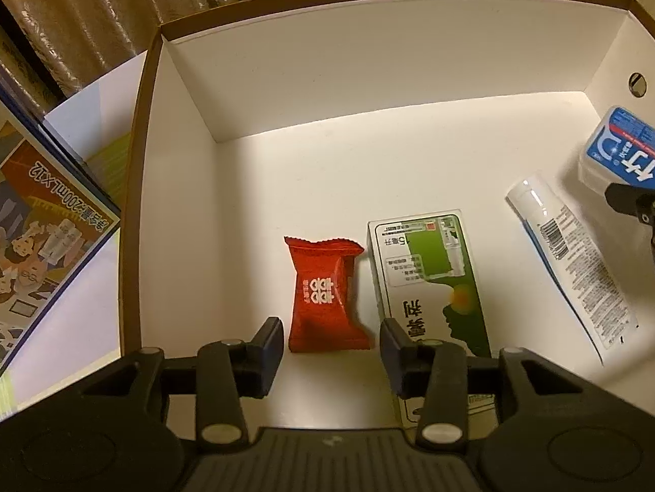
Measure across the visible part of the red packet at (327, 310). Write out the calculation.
Physical size ≈ 6.2 cm
Opposite edges: (325, 240), (329, 350)
Size in the image = √((329 - 325)² + (350 - 240)²) = 110 px
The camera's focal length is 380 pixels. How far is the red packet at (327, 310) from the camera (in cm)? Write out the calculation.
Distance from the camera = focal length · physical size / size in the image = 380 · 6.2 / 110 = 21.4 cm
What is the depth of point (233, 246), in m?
0.24
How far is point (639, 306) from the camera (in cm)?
20.6
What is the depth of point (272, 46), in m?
0.20
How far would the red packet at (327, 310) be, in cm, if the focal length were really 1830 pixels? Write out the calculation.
Distance from the camera = focal length · physical size / size in the image = 1830 · 6.2 / 110 = 103.1 cm
